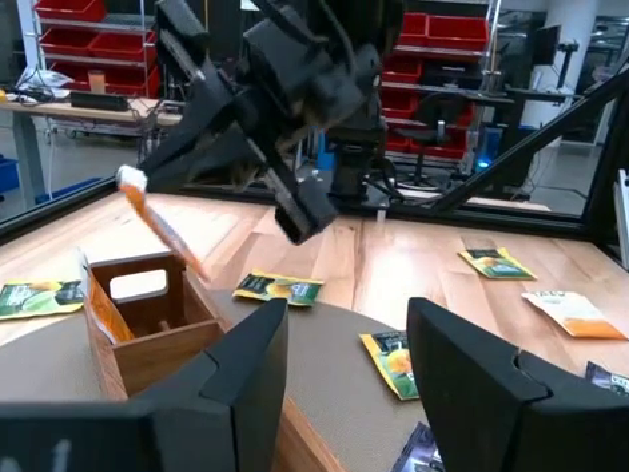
Input: I'd like to know the vertical offset, gripper frame, from my fingers' line to the wooden tray at column 139, row 361. [cm]
Output: 9.7 cm down
Input: I'd like to know the vertical offset, gripper frame, from my fingers' line to the orange-and-white packet at column 134, row 186. [cm]
Output: 0.2 cm up
Input: Left of the end effector or right of it, where's the wooden tray at column 139, row 361?
Output: left
